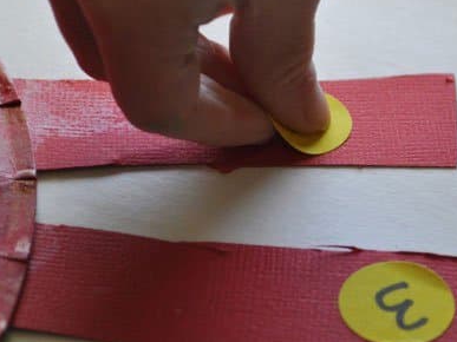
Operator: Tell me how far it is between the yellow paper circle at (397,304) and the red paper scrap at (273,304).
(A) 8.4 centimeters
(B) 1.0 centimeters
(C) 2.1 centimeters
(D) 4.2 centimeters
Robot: C
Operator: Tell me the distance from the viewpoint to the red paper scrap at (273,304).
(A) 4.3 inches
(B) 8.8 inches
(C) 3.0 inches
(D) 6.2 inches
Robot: B
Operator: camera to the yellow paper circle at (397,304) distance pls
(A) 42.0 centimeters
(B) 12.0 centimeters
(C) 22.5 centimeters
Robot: C
